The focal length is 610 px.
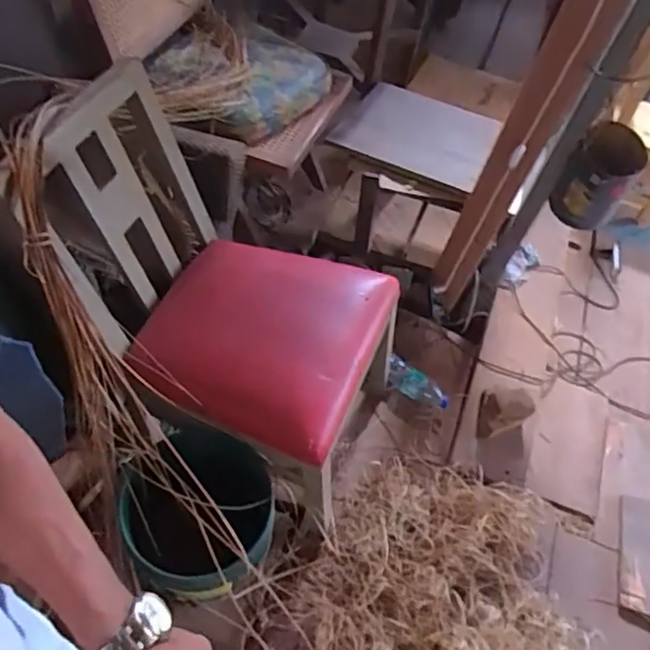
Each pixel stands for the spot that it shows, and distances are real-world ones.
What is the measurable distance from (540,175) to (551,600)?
3.302 feet

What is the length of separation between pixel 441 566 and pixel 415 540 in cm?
7.9

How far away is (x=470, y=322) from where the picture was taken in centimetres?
180.6

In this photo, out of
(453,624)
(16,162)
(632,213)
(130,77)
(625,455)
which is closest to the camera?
(16,162)

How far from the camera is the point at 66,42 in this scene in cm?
155.4

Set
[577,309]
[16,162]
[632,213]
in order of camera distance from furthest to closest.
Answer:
[632,213] → [577,309] → [16,162]

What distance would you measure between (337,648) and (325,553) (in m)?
0.198

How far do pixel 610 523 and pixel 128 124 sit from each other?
1.478 metres

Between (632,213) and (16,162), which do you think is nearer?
(16,162)

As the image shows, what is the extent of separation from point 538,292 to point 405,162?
62.4 centimetres

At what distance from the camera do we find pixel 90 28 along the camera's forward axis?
1.559 meters

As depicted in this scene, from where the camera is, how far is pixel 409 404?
166.4 centimetres

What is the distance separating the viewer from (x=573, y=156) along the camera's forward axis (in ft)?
4.544

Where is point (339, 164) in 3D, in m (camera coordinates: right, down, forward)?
(0.050, -0.545, 2.071)

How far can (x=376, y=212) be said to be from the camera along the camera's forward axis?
82.69 inches

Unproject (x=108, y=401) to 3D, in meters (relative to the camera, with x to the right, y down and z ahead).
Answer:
(-0.409, 0.143, 1.149)

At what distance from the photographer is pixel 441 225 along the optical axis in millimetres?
1991

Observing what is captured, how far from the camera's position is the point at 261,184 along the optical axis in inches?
82.88

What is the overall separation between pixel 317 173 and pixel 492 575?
136.4 cm

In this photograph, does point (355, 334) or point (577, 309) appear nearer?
point (355, 334)

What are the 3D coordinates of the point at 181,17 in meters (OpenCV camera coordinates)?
(-0.424, -0.911, 1.804)

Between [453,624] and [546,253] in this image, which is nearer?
[453,624]

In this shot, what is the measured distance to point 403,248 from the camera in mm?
2067
